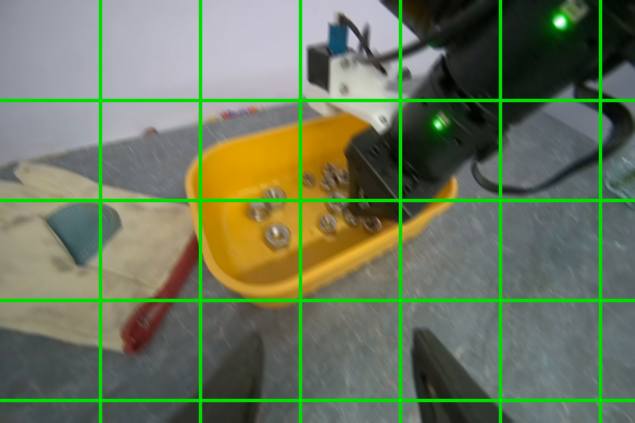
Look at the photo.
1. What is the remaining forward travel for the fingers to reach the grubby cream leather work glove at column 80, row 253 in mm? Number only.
116
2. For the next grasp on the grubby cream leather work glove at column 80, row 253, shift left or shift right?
left
